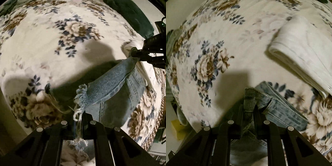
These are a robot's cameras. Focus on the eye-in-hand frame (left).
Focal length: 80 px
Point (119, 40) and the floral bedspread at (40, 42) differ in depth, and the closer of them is the floral bedspread at (40, 42).
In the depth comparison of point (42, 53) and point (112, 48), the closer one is point (42, 53).
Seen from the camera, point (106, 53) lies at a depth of 28.4 cm.
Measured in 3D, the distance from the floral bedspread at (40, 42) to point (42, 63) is 8.1 cm.
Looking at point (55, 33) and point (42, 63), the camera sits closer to point (42, 63).
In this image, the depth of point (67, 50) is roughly 22.9 cm.
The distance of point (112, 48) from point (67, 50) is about 20.2 cm.
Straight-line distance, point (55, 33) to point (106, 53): 20.8 cm.
